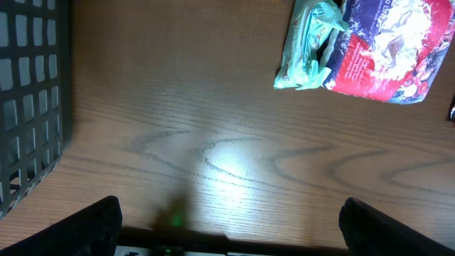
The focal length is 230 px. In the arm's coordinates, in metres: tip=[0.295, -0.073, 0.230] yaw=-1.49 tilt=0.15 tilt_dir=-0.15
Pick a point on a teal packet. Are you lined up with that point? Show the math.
Teal packet: at (316, 18)
Going straight down, the gripper lands at: (223, 99)
Gap right in the picture ≈ 0.100 m
Gap up in the picture ≈ 0.101 m
Picture right, in the arm's axes = (cos(yaw), sin(yaw)) = (cos(-1.49), sin(-1.49)) = (0.081, -0.997)
Picture up, in the arm's axes = (-sin(yaw), cos(yaw)) = (0.997, 0.081)
Move = gap right · picture right + gap up · picture up = 0.100 · (0.081, -0.997) + 0.101 · (0.997, 0.081) = (0.109, -0.092) m
Goal = tip + move = (0.295, -0.073) + (0.109, -0.092) = (0.404, -0.165) m
Length of the move = √(0.109² + (-0.092)²) = 0.143 m
Lined up (within 0.02 m)? 0.143 ≥ 0.02, so no
